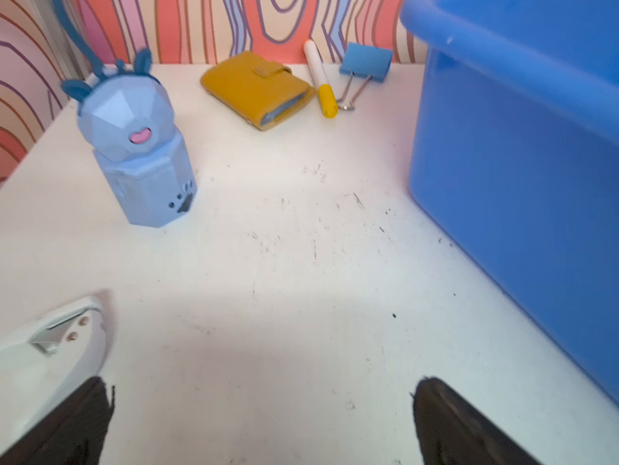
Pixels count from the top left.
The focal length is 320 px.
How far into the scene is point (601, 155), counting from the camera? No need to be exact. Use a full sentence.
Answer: Point (601, 155) is at a depth of 14 cm.
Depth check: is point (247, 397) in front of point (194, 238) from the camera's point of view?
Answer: Yes
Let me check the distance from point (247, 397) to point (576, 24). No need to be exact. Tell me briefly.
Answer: Straight-line distance, point (247, 397) to point (576, 24): 33 cm.
